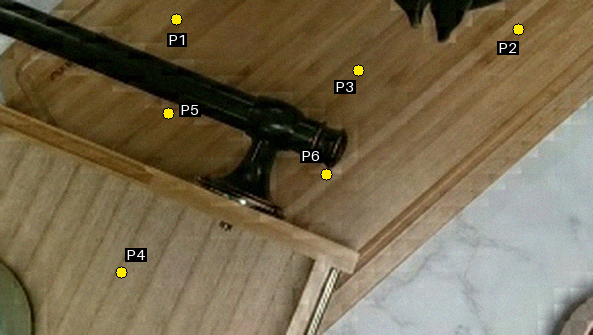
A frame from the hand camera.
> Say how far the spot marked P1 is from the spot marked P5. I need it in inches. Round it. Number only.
3
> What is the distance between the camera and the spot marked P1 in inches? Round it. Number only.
18
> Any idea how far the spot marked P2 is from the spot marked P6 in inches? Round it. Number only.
7
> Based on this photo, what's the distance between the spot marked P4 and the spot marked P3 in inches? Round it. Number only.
8
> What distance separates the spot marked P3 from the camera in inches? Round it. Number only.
17
